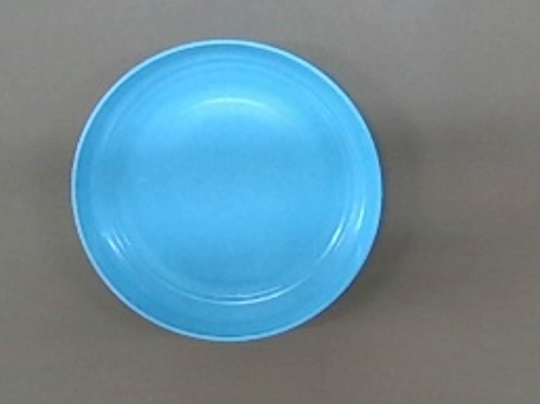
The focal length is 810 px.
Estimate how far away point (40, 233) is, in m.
0.549
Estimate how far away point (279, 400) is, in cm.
56.8
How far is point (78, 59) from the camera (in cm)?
53.1
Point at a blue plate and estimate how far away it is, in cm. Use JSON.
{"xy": [227, 181], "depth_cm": 53.7}
